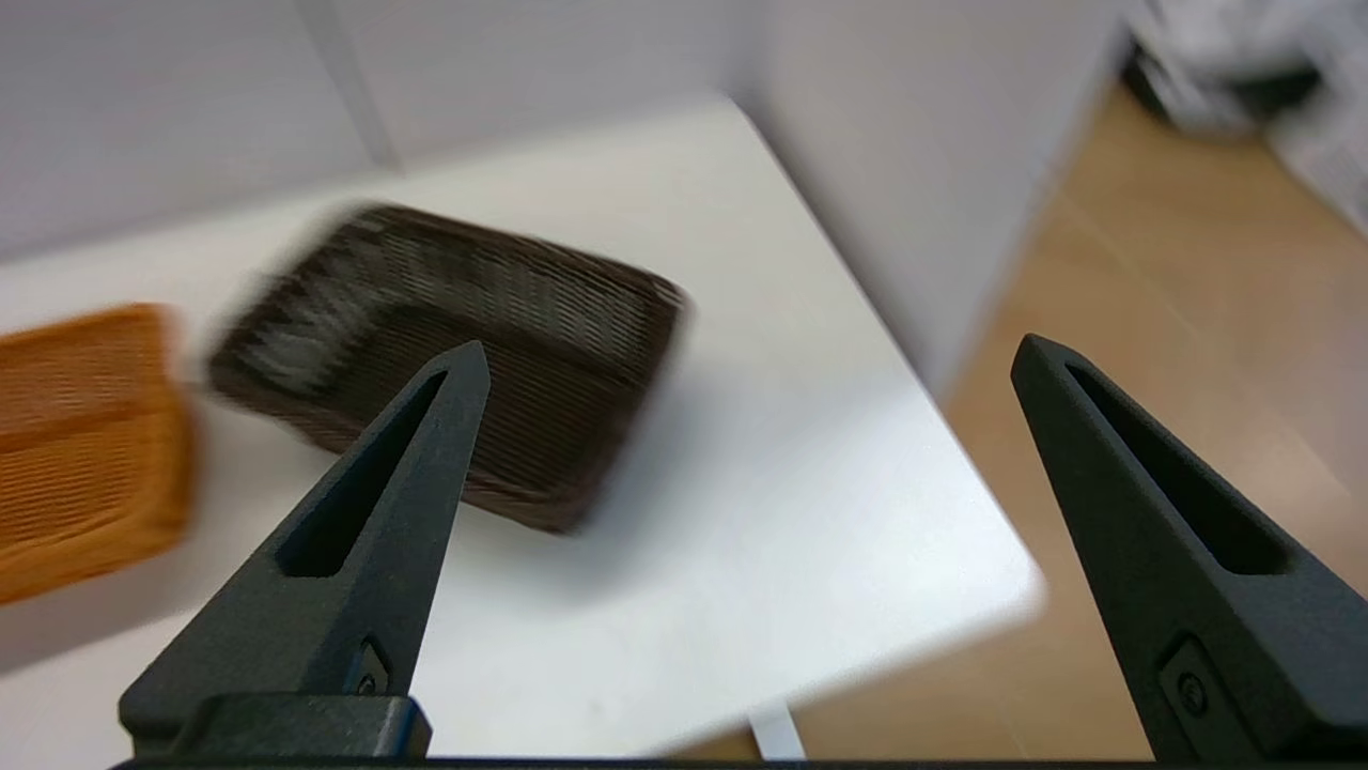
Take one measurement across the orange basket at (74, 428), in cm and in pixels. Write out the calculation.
Real size ≈ 19.6 cm
Edge pixels: (99, 311), (99, 576)
Size in the image = 576 − 311 = 265 px
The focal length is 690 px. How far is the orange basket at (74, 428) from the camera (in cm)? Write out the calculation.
Depth = focal length × real size ÷ size in the image = 690 × 19.6 ÷ 265 = 51.0 cm
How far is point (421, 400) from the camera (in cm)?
10.6
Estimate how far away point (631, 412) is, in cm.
45.1
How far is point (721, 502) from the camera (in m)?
0.50
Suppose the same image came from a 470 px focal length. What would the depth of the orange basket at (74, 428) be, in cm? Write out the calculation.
Depth = focal length × real size ÷ size in the image = 470 × 19.6 ÷ 265 = 34.8 cm
